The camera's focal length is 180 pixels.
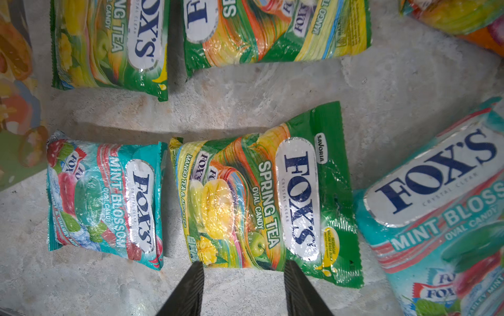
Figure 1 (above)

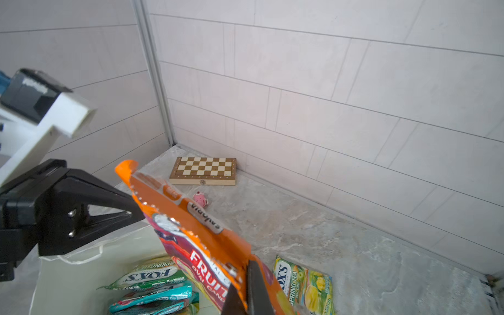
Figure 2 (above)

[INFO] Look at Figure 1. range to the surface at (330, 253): 0.145 m
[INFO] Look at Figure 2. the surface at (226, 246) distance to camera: 0.089 m
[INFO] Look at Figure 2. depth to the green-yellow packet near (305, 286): 0.422 m
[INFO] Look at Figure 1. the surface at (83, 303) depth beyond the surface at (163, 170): 0.065 m
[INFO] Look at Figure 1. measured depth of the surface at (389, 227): 0.130 m
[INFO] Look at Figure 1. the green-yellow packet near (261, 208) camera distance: 0.150 m
